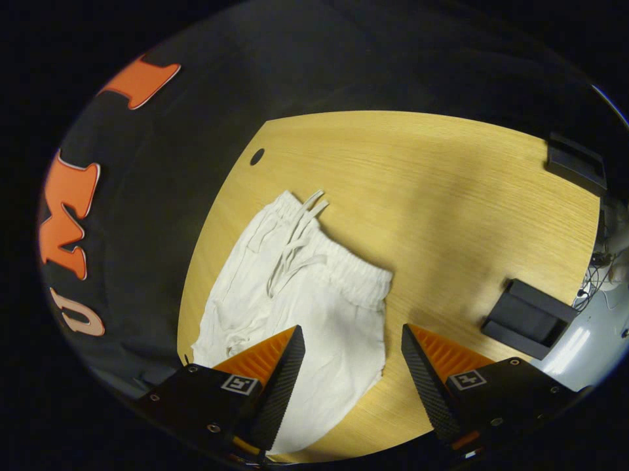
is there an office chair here no
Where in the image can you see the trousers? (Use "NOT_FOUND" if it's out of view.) column 312, row 275
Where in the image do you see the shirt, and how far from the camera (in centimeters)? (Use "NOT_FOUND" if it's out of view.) NOT_FOUND
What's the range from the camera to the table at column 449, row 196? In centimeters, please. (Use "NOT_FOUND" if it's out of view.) 16.7 centimetres
